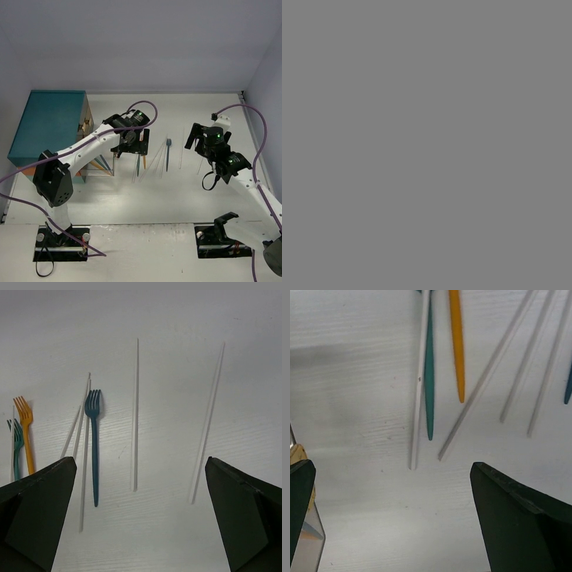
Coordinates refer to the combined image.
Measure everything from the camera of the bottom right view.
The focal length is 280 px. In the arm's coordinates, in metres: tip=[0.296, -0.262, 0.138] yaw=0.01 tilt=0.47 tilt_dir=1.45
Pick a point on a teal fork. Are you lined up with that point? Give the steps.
Teal fork: pixel (429, 388)
Going straight down, the gripper lands at: (388, 402)
Offset right in the picture ≈ 0.036 m
Offset up in the picture ≈ 0.014 m
Picture right, in the arm's axes = (cos(yaw), sin(yaw)) = (cos(0.01), sin(0.01)) = (1.000, 0.010)
Picture up, in the arm's axes = (-sin(yaw), cos(yaw)) = (-0.010, 1.000)
Move = offset right × picture right + offset up × picture up = 0.036 × (1.000, 0.010) + 0.014 × (-0.010, 1.000) = (0.036, 0.014) m
New position = tip + move = (0.296, -0.262) + (0.036, 0.014) = (0.332, -0.248) m
Distance to move = √(0.036² + 0.014²) = 0.039 m
Lined up (within 0.02 m)? 0.039 ≥ 0.02, so no
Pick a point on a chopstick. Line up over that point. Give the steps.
Chopstick: pixel (421, 365)
Going straight down, the gripper lands at: (388, 402)
Offset right in the picture ≈ 0.029 m
Offset up in the picture ≈ 0.034 m
Picture right, in the arm's axes = (cos(yaw), sin(yaw)) = (cos(0.01), sin(0.01)) = (1.000, 0.010)
Picture up, in the arm's axes = (-sin(yaw), cos(yaw)) = (-0.010, 1.000)
Move = offset right × picture right + offset up × picture up = 0.029 × (1.000, 0.010) + 0.034 × (-0.010, 1.000) = (0.029, 0.034) m
New position = tip + move = (0.296, -0.262) + (0.029, 0.034) = (0.325, -0.228) m
Distance to move = √(0.029² + 0.034²) = 0.045 m
Lined up already (within 0.02 m)? 0.045 ≥ 0.02, so no
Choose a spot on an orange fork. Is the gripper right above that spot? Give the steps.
Orange fork: pixel (455, 331)
Going straight down, the gripper lands at: (388, 402)
Offset right in the picture ≈ 0.055 m
Offset up in the picture ≈ 0.061 m
Picture right, in the arm's axes = (cos(yaw), sin(yaw)) = (cos(0.01), sin(0.01)) = (1.000, 0.010)
Picture up, in the arm's axes = (-sin(yaw), cos(yaw)) = (-0.010, 1.000)
Move = offset right × picture right + offset up × picture up = 0.055 × (1.000, 0.010) + 0.061 × (-0.010, 1.000) = (0.054, 0.062) m
New position = tip + move = (0.296, -0.262) + (0.054, 0.062) = (0.350, -0.200) m
Distance to move = √(0.054² + 0.062²) = 0.082 m
Lined up (within 0.02 m)? 0.082 ≥ 0.02, so no
